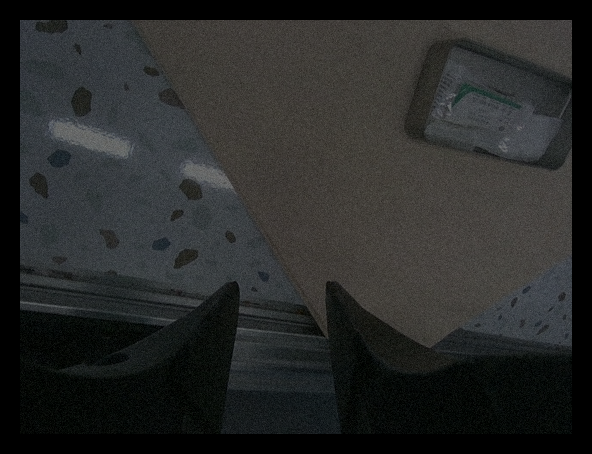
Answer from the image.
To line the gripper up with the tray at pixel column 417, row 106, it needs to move 5 inches to the right.
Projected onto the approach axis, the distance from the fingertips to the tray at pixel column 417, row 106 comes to 8 inches.
